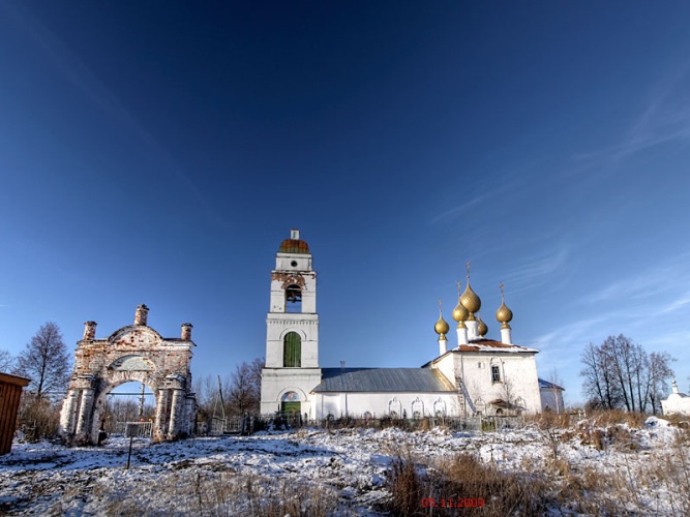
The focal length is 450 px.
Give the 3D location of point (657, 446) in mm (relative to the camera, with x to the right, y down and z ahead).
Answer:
(9572, 5769, 13517)

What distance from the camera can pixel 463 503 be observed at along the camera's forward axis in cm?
726

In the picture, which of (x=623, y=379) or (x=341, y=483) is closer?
(x=341, y=483)

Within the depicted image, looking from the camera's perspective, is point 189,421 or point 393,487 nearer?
point 393,487

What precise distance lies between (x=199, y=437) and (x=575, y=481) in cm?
1700

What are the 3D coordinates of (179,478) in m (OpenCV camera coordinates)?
(-3.40, 4.55, 9.48)

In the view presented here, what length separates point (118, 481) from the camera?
30.8ft

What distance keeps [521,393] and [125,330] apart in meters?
26.9

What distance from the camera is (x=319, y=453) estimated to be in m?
13.9

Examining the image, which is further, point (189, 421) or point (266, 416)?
point (266, 416)

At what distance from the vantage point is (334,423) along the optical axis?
87.1 ft

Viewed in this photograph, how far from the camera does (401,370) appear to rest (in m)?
35.0

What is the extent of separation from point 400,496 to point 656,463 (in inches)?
278

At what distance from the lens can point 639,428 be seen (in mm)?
17325

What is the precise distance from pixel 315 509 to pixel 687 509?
563 centimetres

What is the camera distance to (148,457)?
44.0 ft

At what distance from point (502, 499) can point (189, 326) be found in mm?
16877

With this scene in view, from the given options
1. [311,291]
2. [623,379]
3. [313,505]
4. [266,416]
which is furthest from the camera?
[623,379]

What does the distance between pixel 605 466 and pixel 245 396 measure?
151ft

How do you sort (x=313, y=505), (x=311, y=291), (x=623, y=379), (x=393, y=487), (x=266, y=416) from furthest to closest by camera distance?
1. (x=623, y=379)
2. (x=311, y=291)
3. (x=266, y=416)
4. (x=393, y=487)
5. (x=313, y=505)

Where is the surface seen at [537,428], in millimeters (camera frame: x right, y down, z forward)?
(9150, 8112, 21185)

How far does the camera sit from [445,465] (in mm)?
9374

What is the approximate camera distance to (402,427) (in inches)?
947
